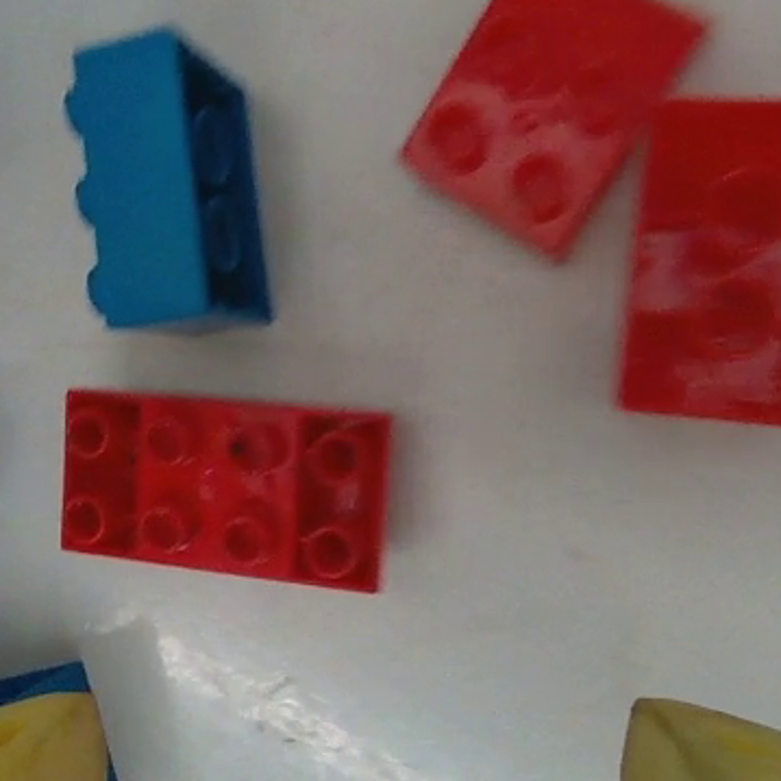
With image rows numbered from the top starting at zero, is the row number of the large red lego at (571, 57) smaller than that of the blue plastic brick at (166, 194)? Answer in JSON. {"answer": "yes"}
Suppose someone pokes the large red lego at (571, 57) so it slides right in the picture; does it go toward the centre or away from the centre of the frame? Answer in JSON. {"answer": "away from the centre"}
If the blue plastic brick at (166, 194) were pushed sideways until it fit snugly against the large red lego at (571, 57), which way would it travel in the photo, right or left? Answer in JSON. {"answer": "right"}
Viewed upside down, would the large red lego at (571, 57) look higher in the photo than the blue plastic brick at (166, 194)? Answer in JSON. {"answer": "no"}
